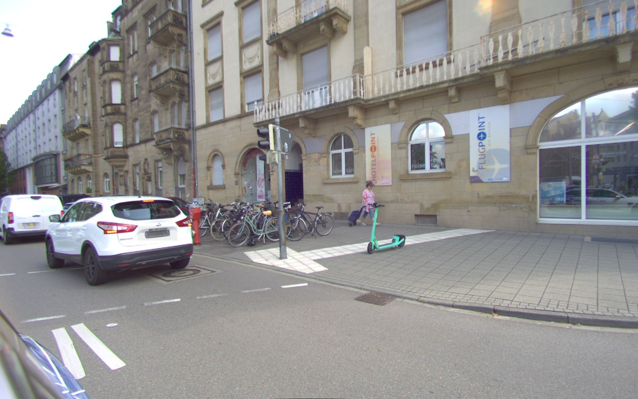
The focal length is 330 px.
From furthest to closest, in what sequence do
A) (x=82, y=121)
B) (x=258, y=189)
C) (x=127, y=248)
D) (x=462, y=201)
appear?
(x=82, y=121) → (x=258, y=189) → (x=462, y=201) → (x=127, y=248)

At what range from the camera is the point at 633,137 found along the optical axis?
26.8 feet

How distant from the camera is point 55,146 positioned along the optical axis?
148 feet

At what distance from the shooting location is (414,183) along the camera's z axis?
11.6m

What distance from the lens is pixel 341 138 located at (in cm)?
1700

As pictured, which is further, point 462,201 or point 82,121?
point 82,121

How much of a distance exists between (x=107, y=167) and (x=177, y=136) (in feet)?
50.3

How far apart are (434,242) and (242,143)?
12.2m

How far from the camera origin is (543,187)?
9450mm

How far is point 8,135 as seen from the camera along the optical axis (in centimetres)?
7175

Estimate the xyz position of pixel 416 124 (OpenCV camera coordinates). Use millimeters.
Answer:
(3639, -2538, 11719)

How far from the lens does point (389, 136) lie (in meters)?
12.2

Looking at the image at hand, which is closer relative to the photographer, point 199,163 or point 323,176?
point 323,176

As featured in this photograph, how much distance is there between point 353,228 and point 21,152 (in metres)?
76.0

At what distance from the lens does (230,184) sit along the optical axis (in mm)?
18844

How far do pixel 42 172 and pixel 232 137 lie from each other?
43333 millimetres

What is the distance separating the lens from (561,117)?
9075 millimetres

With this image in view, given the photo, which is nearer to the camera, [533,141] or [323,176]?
[533,141]

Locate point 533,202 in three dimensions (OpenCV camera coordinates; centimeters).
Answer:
(620, 12, 936)

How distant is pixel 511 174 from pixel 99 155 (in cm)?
3635

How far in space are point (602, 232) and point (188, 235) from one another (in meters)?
9.88

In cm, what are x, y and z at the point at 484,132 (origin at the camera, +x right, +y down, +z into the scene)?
(519, -195, 1011)

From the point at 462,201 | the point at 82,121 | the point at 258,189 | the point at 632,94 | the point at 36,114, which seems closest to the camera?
the point at 632,94
